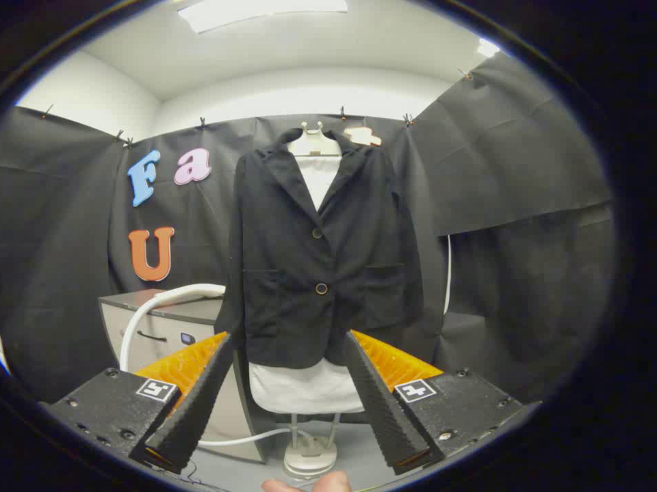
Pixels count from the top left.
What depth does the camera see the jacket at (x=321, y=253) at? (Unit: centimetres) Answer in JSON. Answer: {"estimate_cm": 43.7}
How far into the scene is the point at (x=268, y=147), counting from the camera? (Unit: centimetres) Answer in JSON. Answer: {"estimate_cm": 51.2}
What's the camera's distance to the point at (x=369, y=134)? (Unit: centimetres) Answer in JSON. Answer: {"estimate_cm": 100.8}
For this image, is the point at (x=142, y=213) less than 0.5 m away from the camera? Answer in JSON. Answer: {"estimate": false}
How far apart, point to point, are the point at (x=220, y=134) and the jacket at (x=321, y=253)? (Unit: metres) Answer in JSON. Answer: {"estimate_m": 1.033}
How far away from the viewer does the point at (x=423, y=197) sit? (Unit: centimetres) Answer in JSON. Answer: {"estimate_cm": 98.1}
